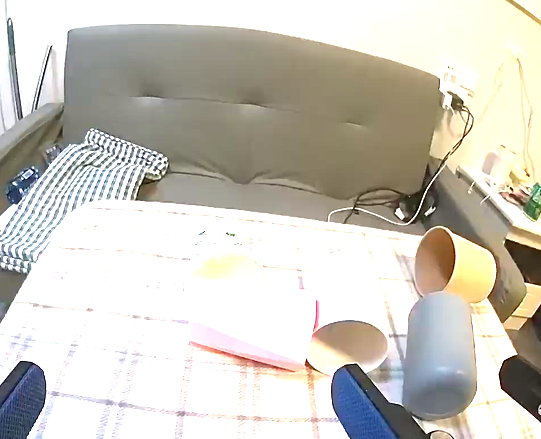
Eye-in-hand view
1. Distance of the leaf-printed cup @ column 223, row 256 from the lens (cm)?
28.7
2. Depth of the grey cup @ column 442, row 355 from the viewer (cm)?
24.5
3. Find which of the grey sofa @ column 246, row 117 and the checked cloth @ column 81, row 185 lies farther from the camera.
grey sofa
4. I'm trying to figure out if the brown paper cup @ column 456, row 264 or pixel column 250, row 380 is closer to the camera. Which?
pixel column 250, row 380
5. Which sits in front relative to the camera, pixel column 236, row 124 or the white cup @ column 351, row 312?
white cup @ column 351, row 312
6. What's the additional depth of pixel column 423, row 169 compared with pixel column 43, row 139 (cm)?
17.5
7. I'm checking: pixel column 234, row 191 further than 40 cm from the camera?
Yes.
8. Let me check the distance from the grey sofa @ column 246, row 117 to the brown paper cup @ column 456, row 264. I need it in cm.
74.5
